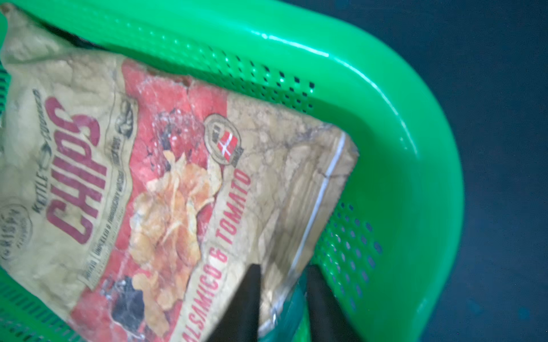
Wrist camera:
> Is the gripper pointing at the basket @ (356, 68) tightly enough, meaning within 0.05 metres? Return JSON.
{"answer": false}
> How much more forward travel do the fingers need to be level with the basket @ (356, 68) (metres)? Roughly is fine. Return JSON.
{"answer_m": 0.02}
